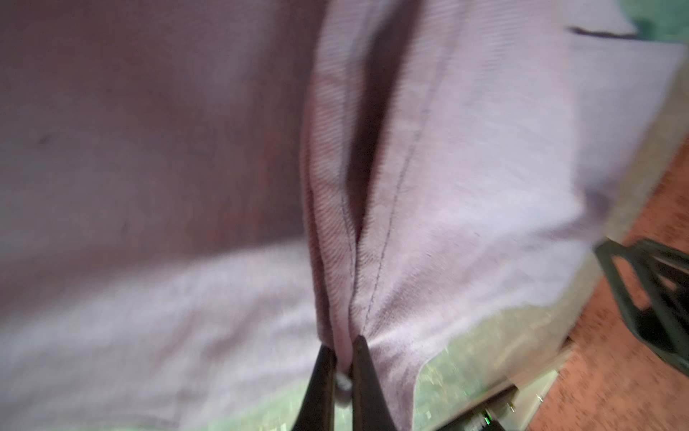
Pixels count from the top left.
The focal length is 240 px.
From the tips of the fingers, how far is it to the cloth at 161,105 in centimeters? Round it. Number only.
10
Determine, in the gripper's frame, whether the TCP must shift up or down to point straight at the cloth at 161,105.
up
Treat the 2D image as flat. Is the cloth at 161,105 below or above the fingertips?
above
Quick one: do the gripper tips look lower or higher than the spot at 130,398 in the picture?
higher
